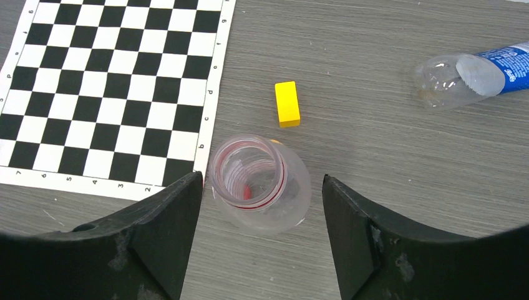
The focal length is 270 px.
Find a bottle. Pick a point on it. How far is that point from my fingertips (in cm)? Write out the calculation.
Where the fingertips would meet: pixel (260, 181), depth: about 14.9 cm
Bottle: pixel (458, 78), depth: about 28.2 cm
Ahead = object depth - fingertip depth = 28.2 - 14.9 = 13.3 cm
Right of the fingertips: about 20.6 cm
Down from the fingertips: about -9.3 cm
Straight-line distance = sqrt(ahead^2 + right^2 + down^2) = sqrt(13.3^2 + 20.6^2 + (-9.3)^2) = 26.2 cm
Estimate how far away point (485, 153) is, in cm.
31.8
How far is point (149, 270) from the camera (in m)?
0.086
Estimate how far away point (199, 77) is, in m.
0.368
